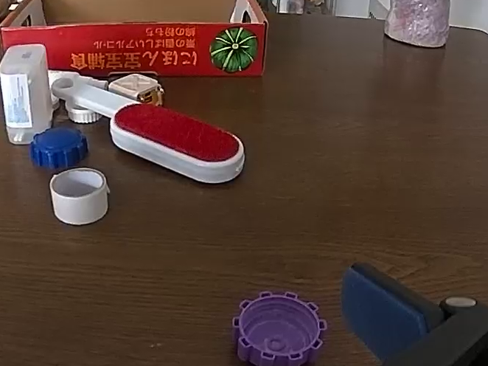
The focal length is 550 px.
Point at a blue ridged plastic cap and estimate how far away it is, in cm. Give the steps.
Position in the image: (59, 149)
Endpoints: (30, 157), (87, 140)
Apparent span = sqrt((87 - 30)^2 + (157 - 140)^2) = 59 px
Physical span ≈ 5.5 cm
Depth = focal length * physical span / apparent span = 550 * 5.5 / 59 = 51.3 cm
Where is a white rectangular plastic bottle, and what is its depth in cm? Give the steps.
Position in the image: (24, 94)
Endpoints: (2, 97), (51, 91)
Apparent span = sqrt((51 - 2)^2 + (97 - 91)^2) = 49 px
Physical span ≈ 4.9 cm
Depth = focal length * physical span / apparent span = 550 * 4.9 / 49 = 55.0 cm
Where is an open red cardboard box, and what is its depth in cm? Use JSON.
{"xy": [135, 38], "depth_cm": 65.8}
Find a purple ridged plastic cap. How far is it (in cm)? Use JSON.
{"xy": [280, 332], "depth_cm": 30.8}
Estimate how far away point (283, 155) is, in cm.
51.5
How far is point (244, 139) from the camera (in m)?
0.544
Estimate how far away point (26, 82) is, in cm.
50.7
